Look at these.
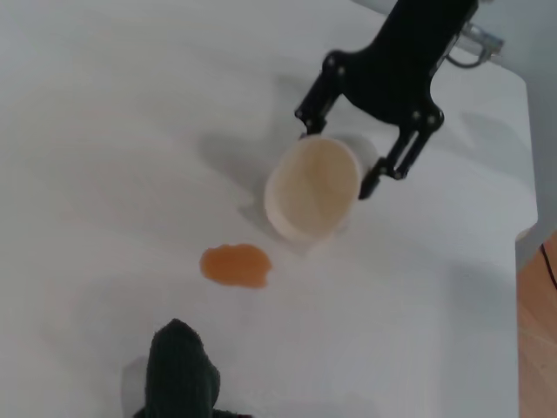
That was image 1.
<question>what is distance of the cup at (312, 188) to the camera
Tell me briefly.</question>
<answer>About 0.388 m.</answer>
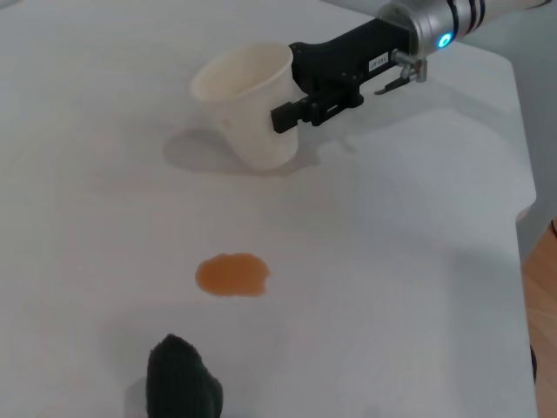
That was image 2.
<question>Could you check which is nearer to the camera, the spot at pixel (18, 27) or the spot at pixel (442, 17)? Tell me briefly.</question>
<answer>Should be the spot at pixel (442, 17).</answer>
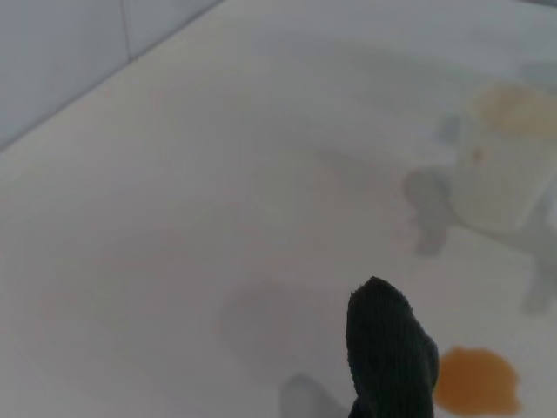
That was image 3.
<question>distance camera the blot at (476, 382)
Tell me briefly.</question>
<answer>Close to 0.274 m.</answer>
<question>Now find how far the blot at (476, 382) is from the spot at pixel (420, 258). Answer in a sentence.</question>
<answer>That's roughly 0.089 m.</answer>
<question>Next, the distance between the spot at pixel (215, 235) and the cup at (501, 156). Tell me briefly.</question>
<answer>~0.183 m</answer>
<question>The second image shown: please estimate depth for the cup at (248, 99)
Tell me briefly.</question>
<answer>Estimated at 0.378 m.</answer>
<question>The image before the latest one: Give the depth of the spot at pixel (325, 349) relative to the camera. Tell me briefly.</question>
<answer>0.318 m, roughly.</answer>
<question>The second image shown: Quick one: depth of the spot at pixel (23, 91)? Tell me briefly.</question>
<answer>Approximately 0.471 m.</answer>
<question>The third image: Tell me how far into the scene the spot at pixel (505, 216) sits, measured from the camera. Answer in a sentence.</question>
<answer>It's 0.354 m away.</answer>
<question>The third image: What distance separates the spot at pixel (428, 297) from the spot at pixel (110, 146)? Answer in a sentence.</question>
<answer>They're about 0.262 m apart.</answer>
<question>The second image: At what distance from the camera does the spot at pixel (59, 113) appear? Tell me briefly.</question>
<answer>Around 0.455 m.</answer>
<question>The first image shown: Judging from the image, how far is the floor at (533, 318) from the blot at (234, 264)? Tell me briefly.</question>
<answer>Around 1.518 m, point to point.</answer>
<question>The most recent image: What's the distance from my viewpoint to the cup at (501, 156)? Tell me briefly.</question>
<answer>0.320 m from the camera.</answer>
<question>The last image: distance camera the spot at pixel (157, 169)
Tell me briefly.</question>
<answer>Approximately 0.398 m.</answer>
